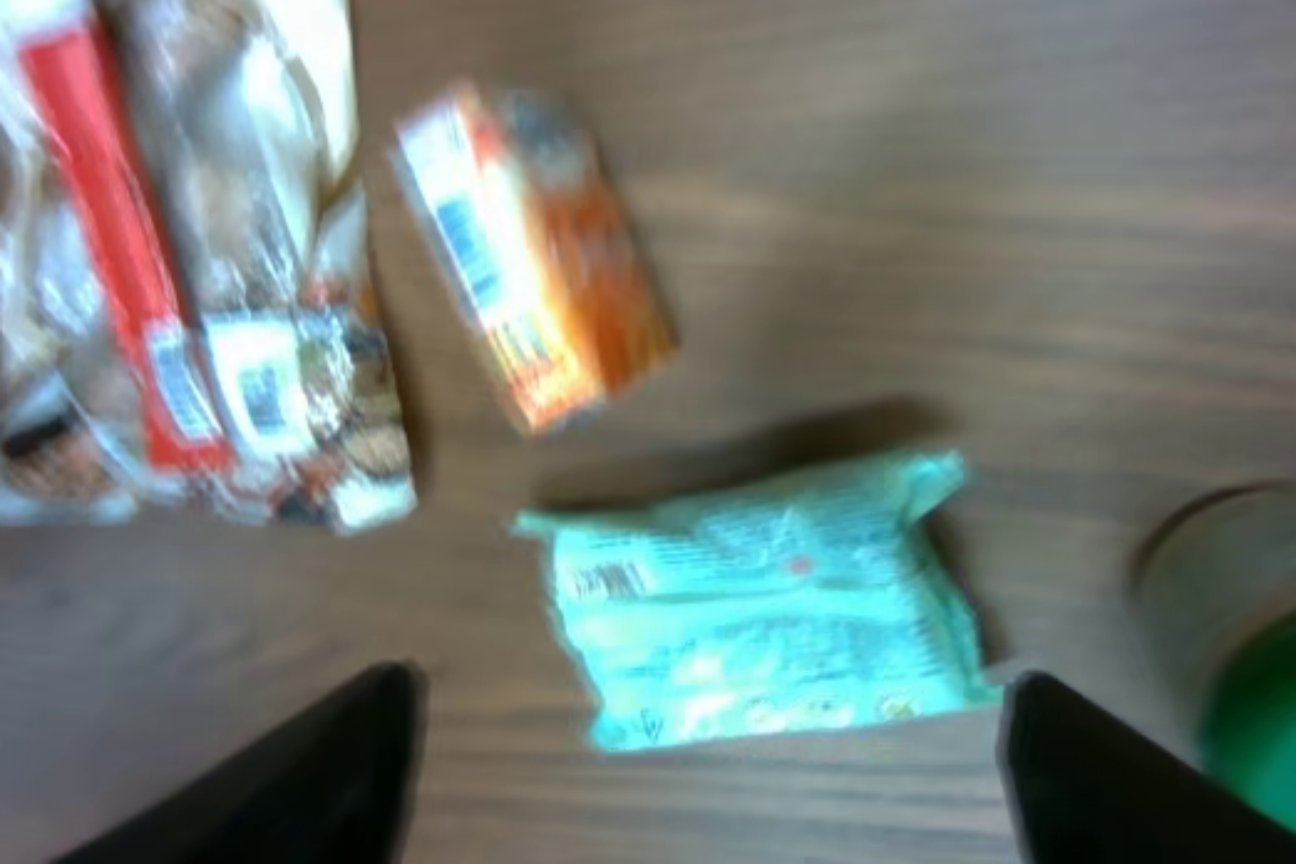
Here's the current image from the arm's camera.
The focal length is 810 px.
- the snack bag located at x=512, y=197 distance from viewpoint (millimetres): 168
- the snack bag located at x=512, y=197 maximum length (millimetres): 71
